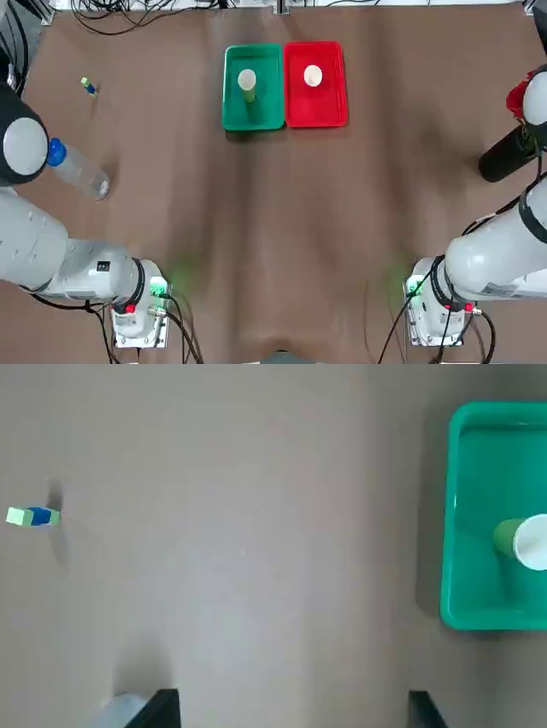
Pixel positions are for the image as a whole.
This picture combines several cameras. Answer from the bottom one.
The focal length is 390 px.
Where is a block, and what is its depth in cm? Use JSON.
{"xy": [34, 517], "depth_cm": 53.3}
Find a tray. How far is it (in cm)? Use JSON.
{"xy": [474, 606], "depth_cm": 61.8}
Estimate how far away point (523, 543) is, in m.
0.52
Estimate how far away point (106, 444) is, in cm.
57.3
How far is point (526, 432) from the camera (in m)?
0.58
